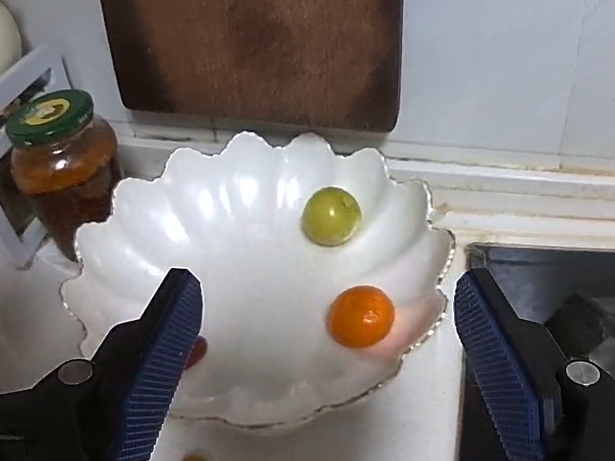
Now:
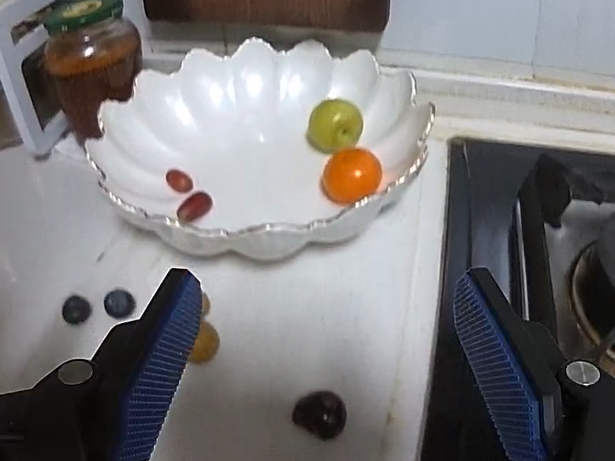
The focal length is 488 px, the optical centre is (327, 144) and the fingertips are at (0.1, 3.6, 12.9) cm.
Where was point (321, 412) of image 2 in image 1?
out of view
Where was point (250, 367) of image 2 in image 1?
out of view
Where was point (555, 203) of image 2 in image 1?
[586, 341]
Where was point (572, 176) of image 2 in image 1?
[606, 317]
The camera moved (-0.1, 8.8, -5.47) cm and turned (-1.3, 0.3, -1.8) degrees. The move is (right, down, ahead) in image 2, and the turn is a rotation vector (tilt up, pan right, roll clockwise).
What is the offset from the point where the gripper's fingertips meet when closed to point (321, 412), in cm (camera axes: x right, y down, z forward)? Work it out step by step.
Same point in image 1: out of view, so can't triangulate
Depth by eye ≈ 22.8 cm
Right of the camera ≈ -0.3 cm
Down from the camera ≈ 14.1 cm
From the fingertips = (right, down, depth) - fingertips = (-0.3, 14.1, 22.8) - (0.1, 3.6, 12.9) = (-0.4, 10.5, 9.9) cm
Would closing now pinch that exact spot? no
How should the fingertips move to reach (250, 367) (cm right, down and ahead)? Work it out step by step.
Same point in image 1: out of view, so can't triangulate
Depth by eye ≈ 27.2 cm
Right of the camera ≈ -4.7 cm
Down from the camera ≈ 13.6 cm
From the fingertips = (right, down, depth) - fingertips = (-4.7, 13.6, 27.2) - (0.1, 3.6, 12.9) = (-4.8, 10.0, 14.3) cm
Would closing now pinch that exact spot? no
